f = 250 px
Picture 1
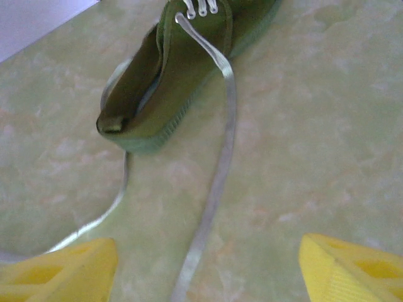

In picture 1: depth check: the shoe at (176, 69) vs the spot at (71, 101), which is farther spot at (71, 101)
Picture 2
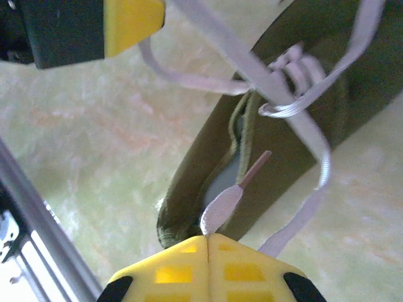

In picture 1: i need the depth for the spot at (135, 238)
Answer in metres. 0.242
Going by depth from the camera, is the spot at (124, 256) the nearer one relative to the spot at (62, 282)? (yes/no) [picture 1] No.
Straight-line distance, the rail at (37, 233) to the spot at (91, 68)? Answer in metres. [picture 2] 0.231
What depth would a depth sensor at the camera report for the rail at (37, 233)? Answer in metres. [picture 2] 0.329
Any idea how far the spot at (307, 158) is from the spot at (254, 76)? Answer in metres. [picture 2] 0.064
